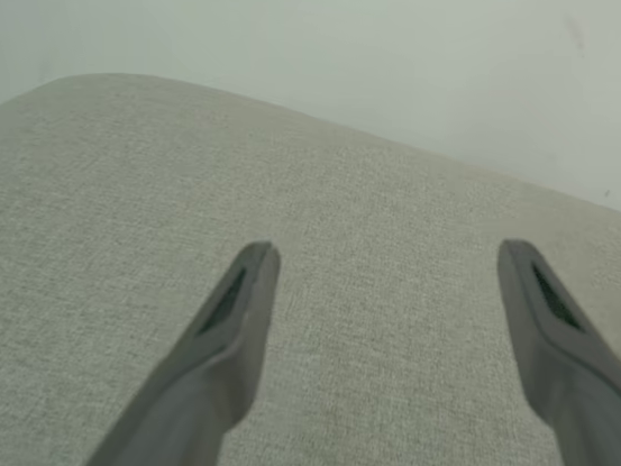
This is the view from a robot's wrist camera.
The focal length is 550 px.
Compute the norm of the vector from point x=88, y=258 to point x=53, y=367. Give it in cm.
5.8 cm
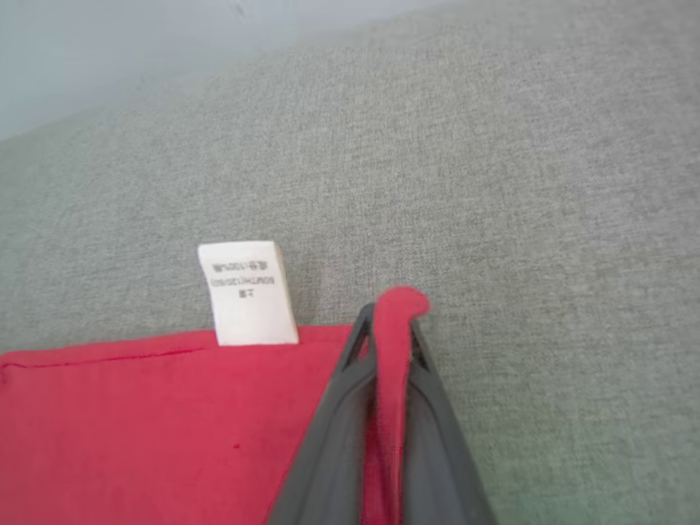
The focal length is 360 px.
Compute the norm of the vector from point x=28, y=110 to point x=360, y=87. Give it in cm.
63.2 cm
